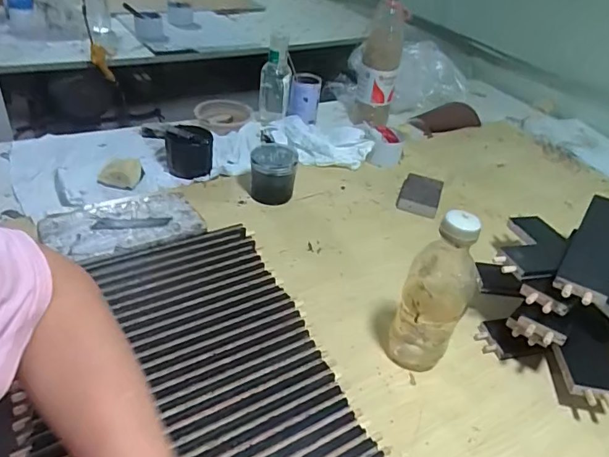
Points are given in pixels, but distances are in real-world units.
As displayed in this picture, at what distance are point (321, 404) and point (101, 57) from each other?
1.064 m

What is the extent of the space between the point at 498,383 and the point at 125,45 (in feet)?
4.159

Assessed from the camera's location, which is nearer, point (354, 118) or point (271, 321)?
point (271, 321)

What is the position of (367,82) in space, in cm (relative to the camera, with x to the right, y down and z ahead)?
(14.9, -34.6, 113.6)

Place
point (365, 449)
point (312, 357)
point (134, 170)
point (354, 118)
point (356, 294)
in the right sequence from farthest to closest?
point (354, 118), point (134, 170), point (356, 294), point (312, 357), point (365, 449)

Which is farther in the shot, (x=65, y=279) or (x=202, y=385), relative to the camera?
(x=202, y=385)

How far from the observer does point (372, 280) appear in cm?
70.9

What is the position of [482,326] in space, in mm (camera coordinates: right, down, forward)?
(245, 134, 658)

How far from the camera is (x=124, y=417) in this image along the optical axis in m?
0.336

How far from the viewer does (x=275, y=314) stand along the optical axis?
0.573 m

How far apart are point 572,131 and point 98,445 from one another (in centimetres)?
127.8

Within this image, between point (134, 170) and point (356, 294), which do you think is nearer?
point (356, 294)

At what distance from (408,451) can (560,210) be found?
2.160 ft

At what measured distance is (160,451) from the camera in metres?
0.332

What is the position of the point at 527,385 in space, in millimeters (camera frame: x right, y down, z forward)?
(282, 198, 607)

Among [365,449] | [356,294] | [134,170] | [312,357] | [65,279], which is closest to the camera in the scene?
[65,279]

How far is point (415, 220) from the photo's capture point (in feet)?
2.796

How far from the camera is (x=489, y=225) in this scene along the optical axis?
0.862m

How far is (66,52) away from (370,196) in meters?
0.903

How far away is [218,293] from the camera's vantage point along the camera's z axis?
581 mm

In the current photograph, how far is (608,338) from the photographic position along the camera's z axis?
0.670m

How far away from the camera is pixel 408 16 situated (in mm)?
1148

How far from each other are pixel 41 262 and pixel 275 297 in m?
0.302
